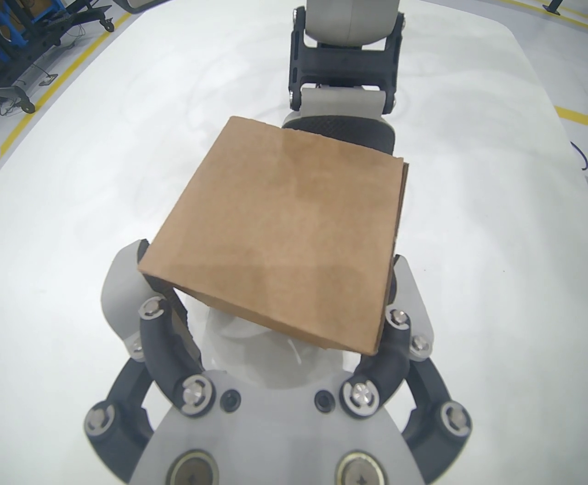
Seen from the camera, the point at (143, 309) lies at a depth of 77 mm.
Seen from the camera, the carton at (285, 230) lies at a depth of 78 mm.
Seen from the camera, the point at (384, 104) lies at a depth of 97 mm.
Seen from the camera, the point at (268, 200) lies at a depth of 84 mm.
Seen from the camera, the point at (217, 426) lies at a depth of 53 mm.
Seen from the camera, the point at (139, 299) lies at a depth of 80 mm.
